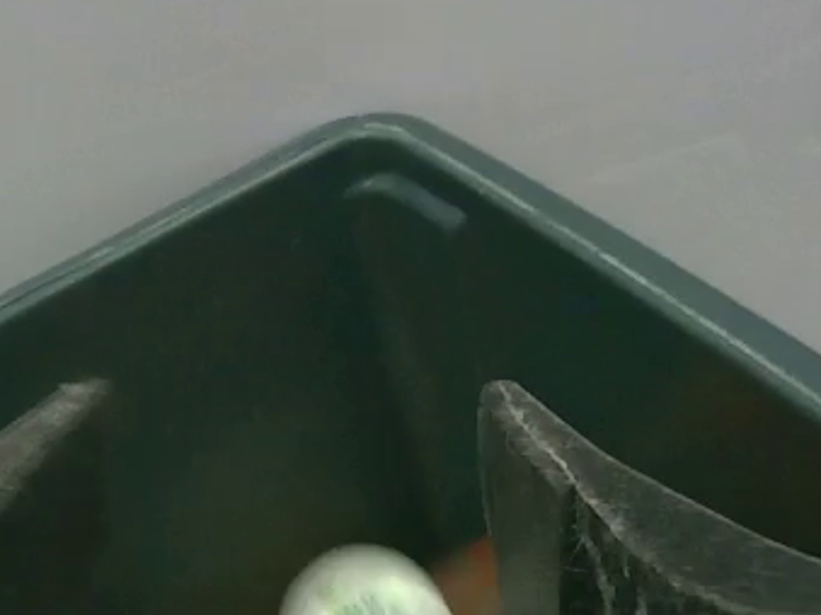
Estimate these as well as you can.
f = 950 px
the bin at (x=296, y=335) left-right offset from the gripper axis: 5mm to the left
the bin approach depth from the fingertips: 88mm
